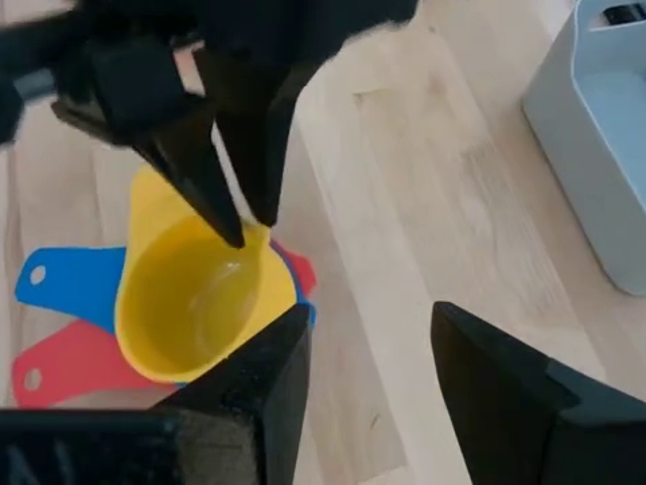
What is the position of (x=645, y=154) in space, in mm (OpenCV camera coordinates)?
(252, -69, 336)

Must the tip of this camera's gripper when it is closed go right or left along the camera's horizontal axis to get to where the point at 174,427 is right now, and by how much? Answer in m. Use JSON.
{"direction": "left", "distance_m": 0.024}

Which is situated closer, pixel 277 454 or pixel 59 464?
pixel 59 464

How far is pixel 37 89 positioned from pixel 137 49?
0.086 feet

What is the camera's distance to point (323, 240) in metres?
0.285

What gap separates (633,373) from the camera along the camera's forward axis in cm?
27.5

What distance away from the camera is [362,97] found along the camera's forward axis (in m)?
0.329

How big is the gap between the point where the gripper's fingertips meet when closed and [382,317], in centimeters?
16.7

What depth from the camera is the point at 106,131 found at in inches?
4.58

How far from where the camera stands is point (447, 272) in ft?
0.940

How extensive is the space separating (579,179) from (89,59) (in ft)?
0.985

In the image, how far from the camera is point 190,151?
14.1 cm

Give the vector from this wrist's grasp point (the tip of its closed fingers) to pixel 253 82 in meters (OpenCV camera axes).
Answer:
(-0.037, -0.076, 0.047)

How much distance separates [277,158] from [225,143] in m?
0.029

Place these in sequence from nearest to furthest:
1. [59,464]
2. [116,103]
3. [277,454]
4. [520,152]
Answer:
[59,464], [277,454], [116,103], [520,152]

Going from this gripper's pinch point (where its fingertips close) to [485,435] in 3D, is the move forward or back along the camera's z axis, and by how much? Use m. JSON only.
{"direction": "back", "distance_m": 0.032}

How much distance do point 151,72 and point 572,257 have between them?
292 millimetres

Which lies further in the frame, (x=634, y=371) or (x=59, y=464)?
(x=634, y=371)

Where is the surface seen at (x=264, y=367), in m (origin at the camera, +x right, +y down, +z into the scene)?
(-0.009, 0.020, 0.071)

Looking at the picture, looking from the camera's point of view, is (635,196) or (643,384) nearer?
(635,196)

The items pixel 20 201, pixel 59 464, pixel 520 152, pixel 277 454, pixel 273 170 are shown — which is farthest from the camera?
pixel 520 152

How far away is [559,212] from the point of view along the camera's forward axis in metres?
0.312

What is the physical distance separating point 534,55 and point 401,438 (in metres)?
0.322

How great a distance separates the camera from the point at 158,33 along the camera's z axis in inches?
4.65

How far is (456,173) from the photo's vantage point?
0.315 meters

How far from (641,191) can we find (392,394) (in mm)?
245

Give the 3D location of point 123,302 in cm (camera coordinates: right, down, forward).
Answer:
(-8.8, 2.6, 19.2)
